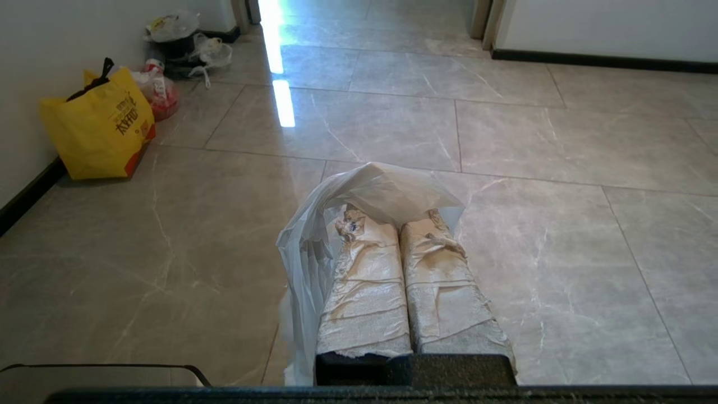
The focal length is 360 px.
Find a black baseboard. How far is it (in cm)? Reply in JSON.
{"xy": [500, 54], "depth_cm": 159.2}
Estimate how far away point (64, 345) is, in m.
0.742
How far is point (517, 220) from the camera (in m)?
0.981
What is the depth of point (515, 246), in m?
0.923
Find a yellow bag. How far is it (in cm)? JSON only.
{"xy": [101, 124], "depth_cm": 97.1}
